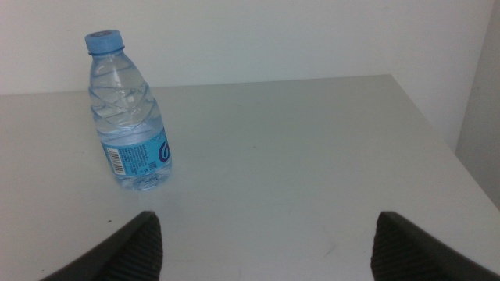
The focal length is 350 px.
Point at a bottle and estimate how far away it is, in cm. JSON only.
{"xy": [123, 108], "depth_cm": 33.8}
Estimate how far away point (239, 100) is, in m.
0.589
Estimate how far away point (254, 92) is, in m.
0.611
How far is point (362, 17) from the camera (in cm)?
57.6
